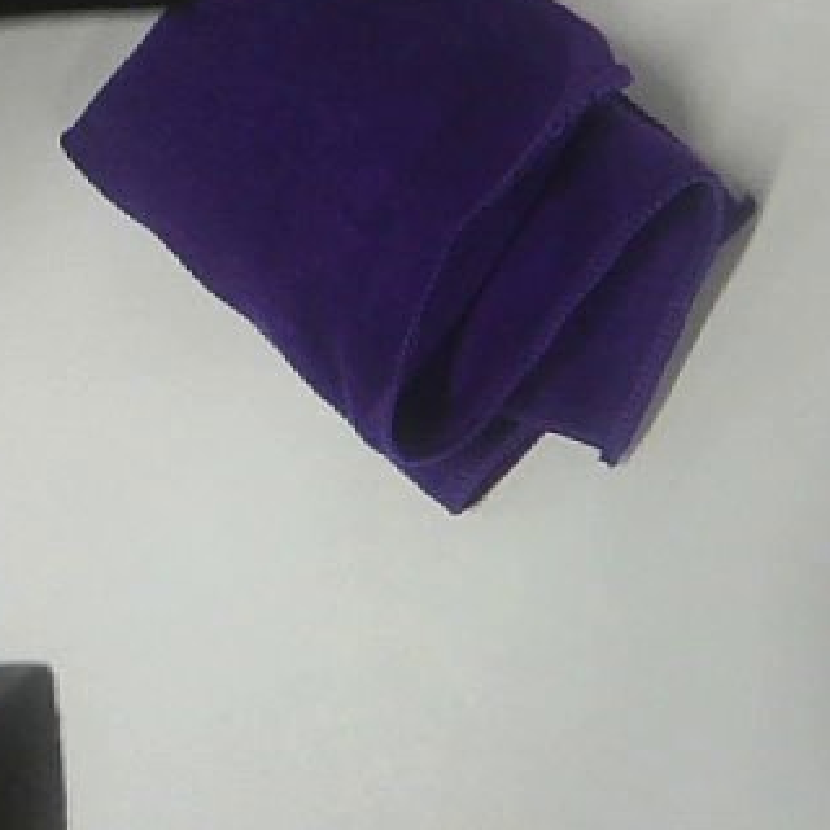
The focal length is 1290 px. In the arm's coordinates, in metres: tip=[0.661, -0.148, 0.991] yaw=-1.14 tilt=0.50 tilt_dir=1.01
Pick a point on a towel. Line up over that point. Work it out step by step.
Towel: at (385, 146)
Spot straight below the gripper: (696, 571)
Offset right in the image ~ -0.078 m
Offset up in the image ~ 0.114 m
Image right, in the arm's axes = (cos(yaw), sin(yaw)) = (cos(-1.14), sin(-1.14)) = (0.418, -0.909)
Image up, in the arm's axes = (-sin(yaw), cos(yaw)) = (0.909, 0.418)
Move = offset right * image right + offset up * image up = -0.078 * (0.418, -0.909) + 0.114 * (0.909, 0.418) = (0.071, 0.119) m
New position = tip + move = (0.661, -0.148) + (0.071, 0.119) = (0.732, -0.029) m
Distance to move = sqrt(0.071**2 + 0.119**2) = 0.139 m
Lined up to begin with (within 0.02 m)? 0.139 >= 0.02, so no
